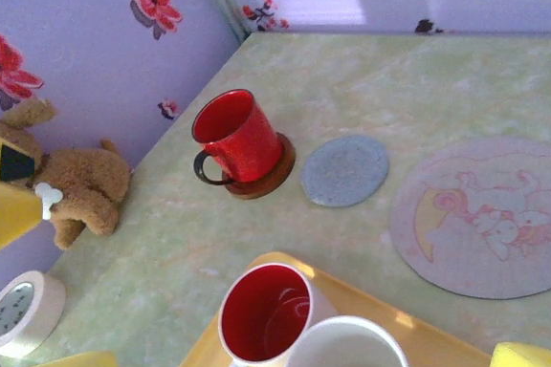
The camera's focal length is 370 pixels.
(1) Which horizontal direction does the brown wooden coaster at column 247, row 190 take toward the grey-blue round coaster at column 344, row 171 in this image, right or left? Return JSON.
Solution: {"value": "right"}
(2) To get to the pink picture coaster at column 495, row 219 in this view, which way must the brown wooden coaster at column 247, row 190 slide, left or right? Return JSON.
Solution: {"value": "right"}
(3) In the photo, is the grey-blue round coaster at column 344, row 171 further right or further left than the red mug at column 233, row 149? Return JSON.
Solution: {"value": "right"}
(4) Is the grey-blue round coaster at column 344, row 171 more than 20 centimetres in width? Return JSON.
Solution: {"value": false}
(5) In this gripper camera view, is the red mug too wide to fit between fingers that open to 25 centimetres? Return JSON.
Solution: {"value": false}
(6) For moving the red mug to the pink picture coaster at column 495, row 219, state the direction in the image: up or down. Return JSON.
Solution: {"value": "down"}
